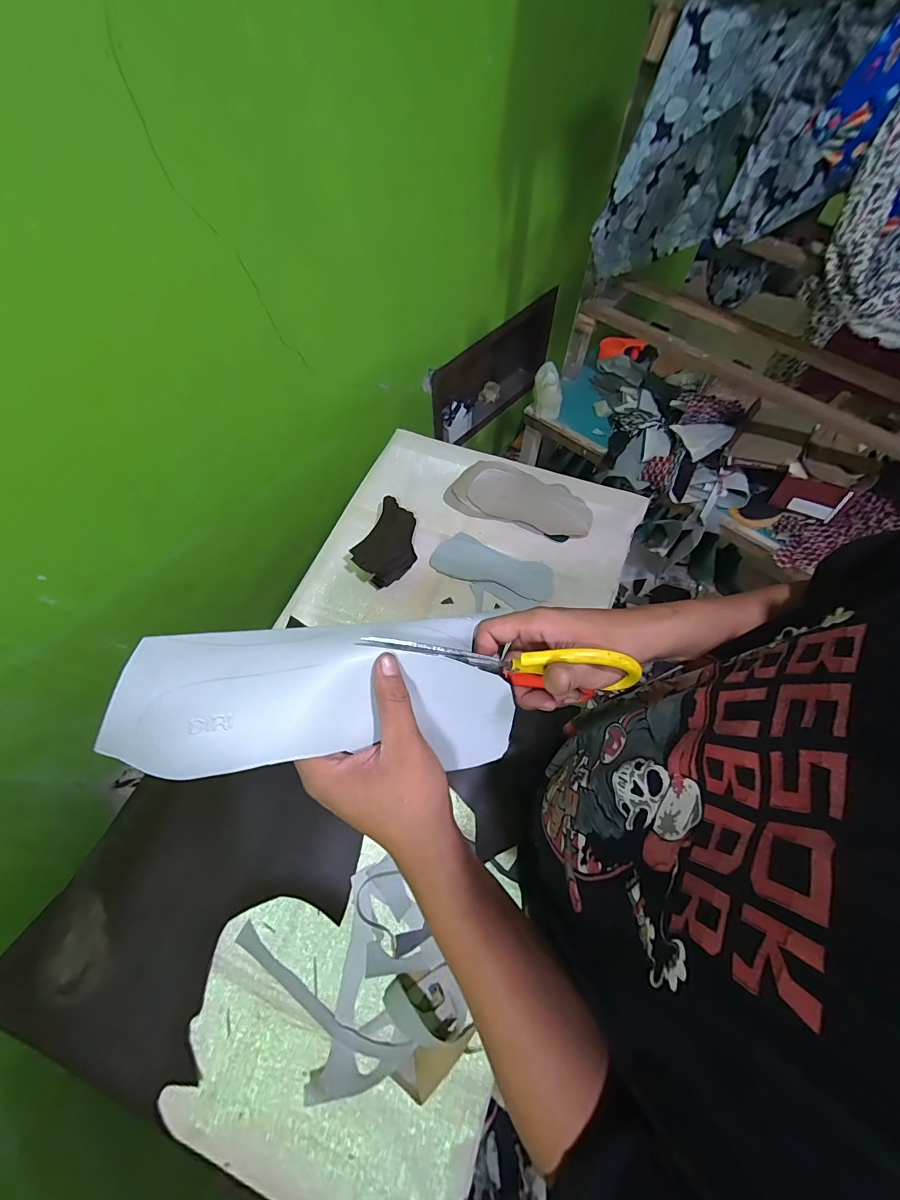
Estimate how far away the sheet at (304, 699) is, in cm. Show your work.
Edges: (102, 717), (514, 704)
True size ≈ 29.1 cm
Apparent size = √((514 - 102)² + (717 - 704)²) = 412 px
Focal length ≈ 430 px
Depth = focal length · true size / apparent size = 430 · 29.1 / 412 = 30.4 cm
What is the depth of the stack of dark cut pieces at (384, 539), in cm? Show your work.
Edges: (413, 515), (370, 582)
True size ≈ 16.6 cm
Apparent size = √((413 - 370)² + (582 - 515)²) = 80 px
Depth = focal length · true size / apparent size = 430 · 16.6 / 80 = 89.2 cm
